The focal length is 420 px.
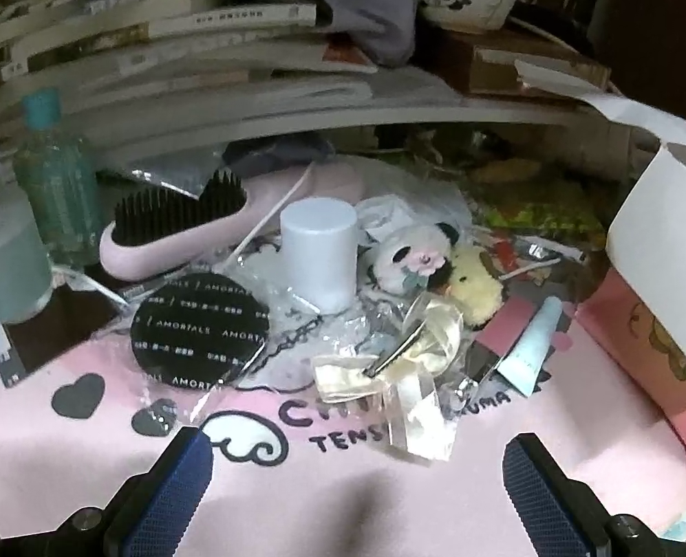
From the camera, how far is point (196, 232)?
236mm

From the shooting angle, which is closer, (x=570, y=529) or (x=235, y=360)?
(x=570, y=529)

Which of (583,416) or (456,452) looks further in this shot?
(583,416)

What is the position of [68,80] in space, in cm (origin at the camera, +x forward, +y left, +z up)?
(23.1, 19.4, 14.6)

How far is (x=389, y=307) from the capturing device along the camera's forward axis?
0.25m

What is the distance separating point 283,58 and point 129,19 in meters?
0.12

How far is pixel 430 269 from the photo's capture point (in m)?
0.23

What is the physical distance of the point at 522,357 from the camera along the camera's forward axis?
0.22 meters

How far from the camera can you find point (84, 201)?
219mm

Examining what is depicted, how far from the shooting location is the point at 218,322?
0.629 feet

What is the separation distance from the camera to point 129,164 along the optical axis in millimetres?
234

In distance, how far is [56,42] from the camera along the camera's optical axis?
236 mm

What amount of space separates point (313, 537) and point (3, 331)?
201 millimetres

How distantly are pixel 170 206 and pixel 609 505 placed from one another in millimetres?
287

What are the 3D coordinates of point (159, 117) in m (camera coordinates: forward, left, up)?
(0.242, 0.118, 0.106)

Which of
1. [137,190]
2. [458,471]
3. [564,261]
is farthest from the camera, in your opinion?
[564,261]

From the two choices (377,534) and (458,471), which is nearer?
(377,534)

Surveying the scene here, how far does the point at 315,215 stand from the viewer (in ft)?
0.70

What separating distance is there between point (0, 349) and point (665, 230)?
35.7 centimetres

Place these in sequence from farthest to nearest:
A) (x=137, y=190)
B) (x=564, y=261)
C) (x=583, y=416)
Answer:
(x=564, y=261), (x=137, y=190), (x=583, y=416)

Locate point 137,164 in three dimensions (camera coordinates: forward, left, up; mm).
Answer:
(234, 126, 73)

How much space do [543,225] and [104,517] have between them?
0.35 m

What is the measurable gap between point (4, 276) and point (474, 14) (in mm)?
393
